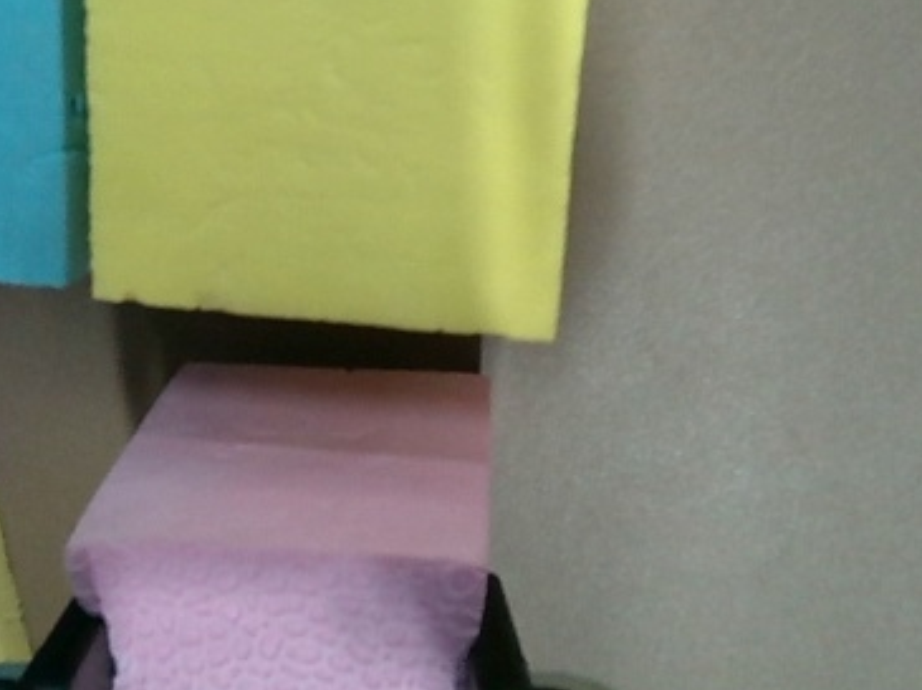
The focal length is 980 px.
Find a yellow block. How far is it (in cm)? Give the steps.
Position in the image: (334, 39)
Edges: (90, 91), (578, 94)
Span in pixels = sqrt((578 - 90)**2 + (94 - 91)**2) = 488 px
Real span ~ 6.2 cm
Distance from the camera = focal length * real span / span in pixels = 980 * 6.2 / 488 = 12.5 cm
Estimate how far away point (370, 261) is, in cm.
12.7
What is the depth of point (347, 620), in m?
0.13
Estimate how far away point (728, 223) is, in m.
0.18
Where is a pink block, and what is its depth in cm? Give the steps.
Position in the image: (279, 552)
Edges: (109, 623), (478, 623)
Span in pixels = 478 - 109 = 369 px
Real span ~ 5.0 cm
Distance from the camera = focal length * real span / span in pixels = 980 * 5.0 / 369 = 13.3 cm
